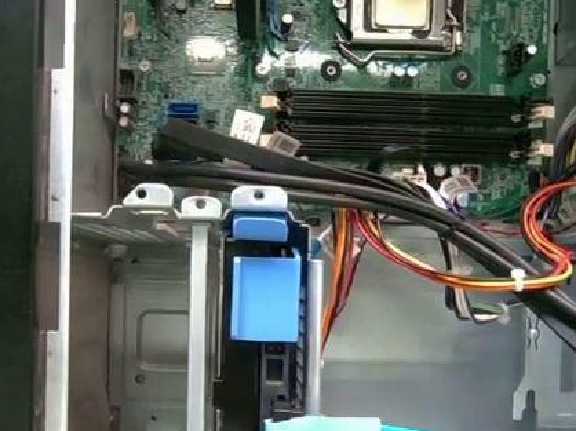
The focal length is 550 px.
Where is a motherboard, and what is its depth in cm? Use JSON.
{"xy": [358, 55], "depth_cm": 30.7}
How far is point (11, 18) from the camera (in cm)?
14.9
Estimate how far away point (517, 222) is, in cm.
31.4
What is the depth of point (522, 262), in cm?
23.3
